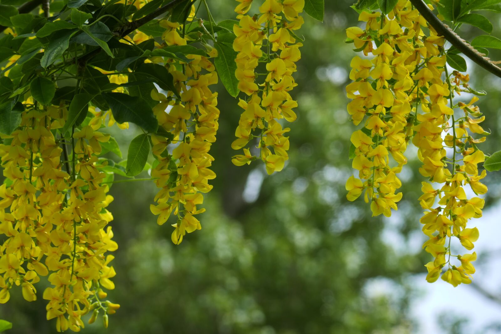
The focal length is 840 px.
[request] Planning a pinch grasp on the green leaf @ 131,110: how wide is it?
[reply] Looks like 2.7 centimetres.
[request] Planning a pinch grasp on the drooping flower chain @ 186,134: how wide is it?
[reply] Looks like 5.9 centimetres.
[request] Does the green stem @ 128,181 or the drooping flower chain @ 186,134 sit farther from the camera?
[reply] Probably the green stem.
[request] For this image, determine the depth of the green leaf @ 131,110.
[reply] 78.0 centimetres or so.
